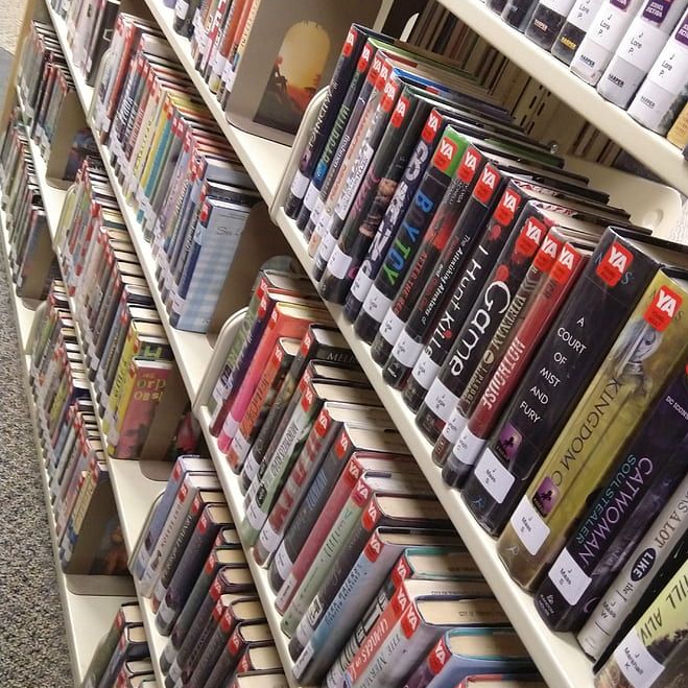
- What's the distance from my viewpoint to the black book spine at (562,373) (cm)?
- 89.2cm
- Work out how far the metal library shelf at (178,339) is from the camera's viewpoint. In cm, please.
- 151.7cm
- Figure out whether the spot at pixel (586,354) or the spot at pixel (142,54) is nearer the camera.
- The spot at pixel (586,354)
